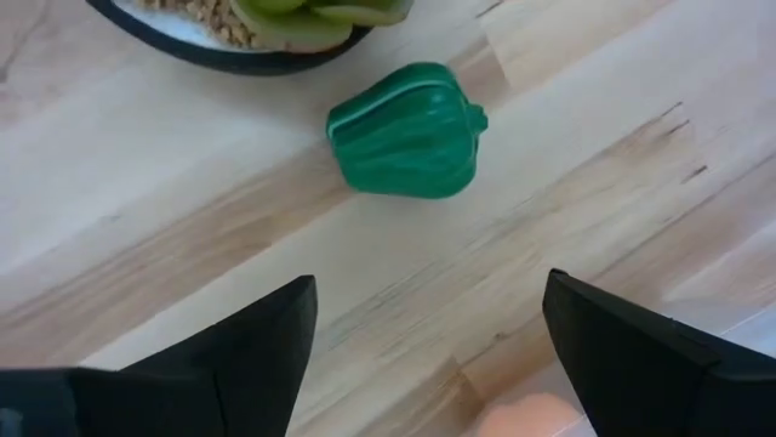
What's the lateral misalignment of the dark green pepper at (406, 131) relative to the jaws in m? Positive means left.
0.005
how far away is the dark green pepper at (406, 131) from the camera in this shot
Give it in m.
0.134
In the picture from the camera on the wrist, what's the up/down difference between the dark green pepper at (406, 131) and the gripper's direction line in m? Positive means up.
0.039
